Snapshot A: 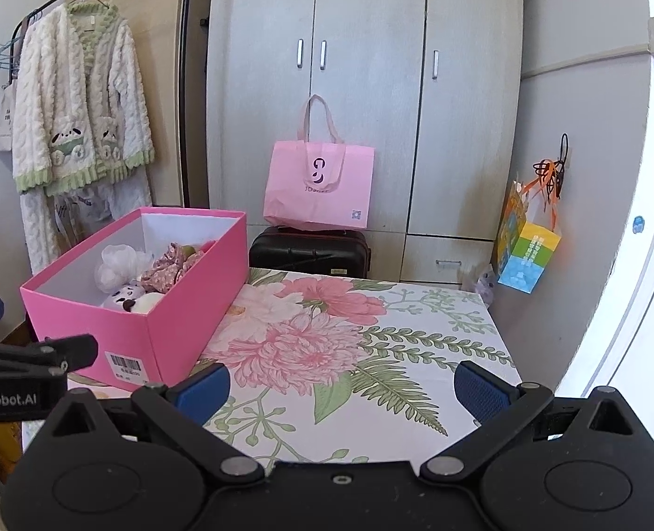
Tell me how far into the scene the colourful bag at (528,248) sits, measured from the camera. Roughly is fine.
76 centimeters

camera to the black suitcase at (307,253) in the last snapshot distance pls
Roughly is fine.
103 centimeters

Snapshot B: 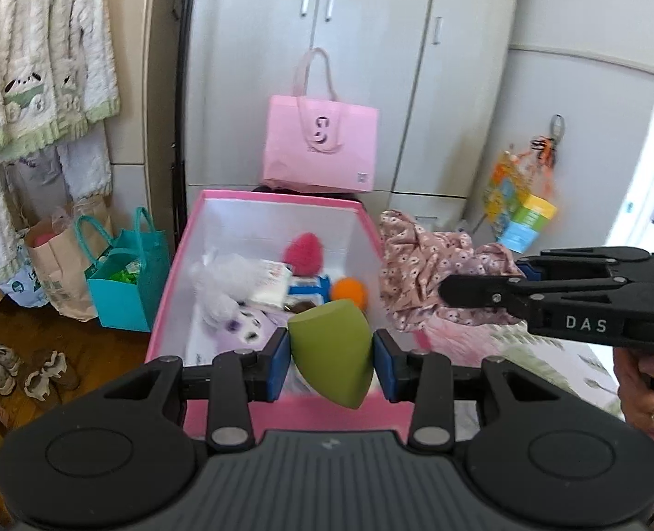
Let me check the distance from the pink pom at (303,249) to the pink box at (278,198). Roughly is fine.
7 centimeters

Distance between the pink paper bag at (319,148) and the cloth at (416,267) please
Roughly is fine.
81 centimeters

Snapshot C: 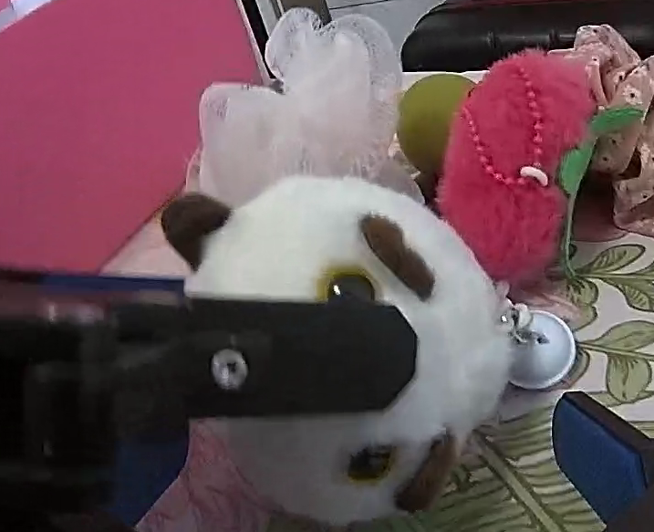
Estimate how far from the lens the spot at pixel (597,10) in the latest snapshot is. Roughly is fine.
70 centimeters

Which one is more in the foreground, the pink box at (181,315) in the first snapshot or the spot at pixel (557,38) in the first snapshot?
The pink box at (181,315) in the first snapshot

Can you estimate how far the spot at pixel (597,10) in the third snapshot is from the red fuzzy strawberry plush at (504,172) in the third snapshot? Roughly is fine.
65 centimeters

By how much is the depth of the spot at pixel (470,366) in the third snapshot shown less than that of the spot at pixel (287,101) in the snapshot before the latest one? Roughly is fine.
77 centimeters

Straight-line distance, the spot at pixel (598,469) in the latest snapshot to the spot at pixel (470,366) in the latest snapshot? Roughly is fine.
3 centimeters

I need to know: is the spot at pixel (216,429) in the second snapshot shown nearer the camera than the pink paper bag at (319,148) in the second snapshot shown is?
Yes

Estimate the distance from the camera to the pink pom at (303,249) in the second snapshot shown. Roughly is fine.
44 centimeters

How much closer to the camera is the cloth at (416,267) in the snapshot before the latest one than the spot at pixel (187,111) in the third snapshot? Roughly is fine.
12 centimeters

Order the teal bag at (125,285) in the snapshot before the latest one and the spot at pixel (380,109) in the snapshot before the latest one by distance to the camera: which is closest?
The teal bag at (125,285) in the snapshot before the latest one

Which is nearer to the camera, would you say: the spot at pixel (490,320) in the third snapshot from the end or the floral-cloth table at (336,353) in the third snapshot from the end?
The floral-cloth table at (336,353) in the third snapshot from the end

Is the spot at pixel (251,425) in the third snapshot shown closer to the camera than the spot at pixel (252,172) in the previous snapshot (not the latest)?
Yes

